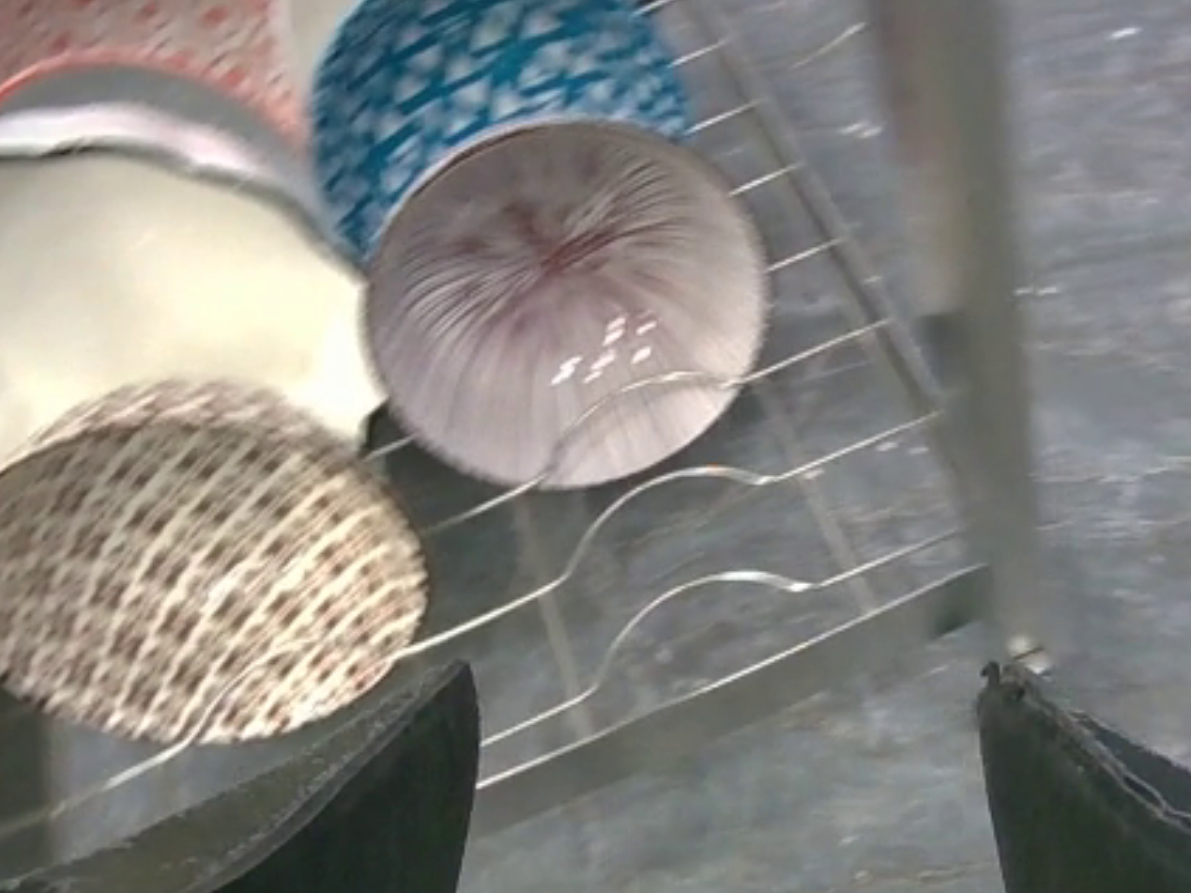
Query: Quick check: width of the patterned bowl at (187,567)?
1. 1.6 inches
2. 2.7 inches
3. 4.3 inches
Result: 3.
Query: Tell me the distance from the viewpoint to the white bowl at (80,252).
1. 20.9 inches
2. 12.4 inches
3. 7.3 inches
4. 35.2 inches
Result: 2.
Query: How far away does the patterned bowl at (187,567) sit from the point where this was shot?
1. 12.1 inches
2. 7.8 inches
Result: 1.
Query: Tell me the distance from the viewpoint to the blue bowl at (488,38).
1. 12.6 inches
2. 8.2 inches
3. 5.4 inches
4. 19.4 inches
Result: 1.
